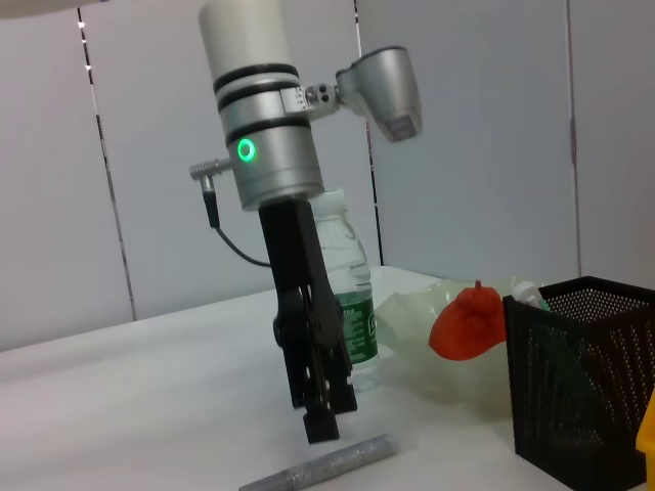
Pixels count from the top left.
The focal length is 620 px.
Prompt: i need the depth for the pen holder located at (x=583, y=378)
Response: I'd say 0.348 m.

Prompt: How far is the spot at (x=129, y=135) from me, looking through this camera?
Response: Somewhere near 0.872 m.

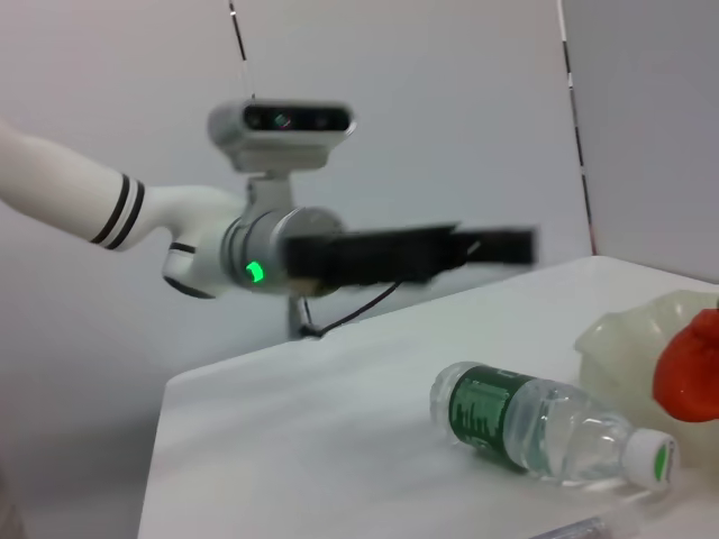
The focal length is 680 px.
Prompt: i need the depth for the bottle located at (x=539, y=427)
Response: I'd say 0.428 m.

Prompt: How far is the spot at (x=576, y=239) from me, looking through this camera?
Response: Somewhere near 0.950 m.

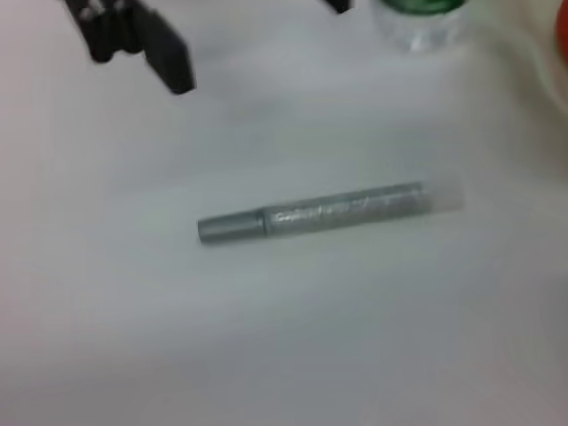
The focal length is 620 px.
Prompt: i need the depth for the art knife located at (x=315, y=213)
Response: I'd say 0.302 m.

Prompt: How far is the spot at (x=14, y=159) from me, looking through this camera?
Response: Somewhere near 0.357 m.

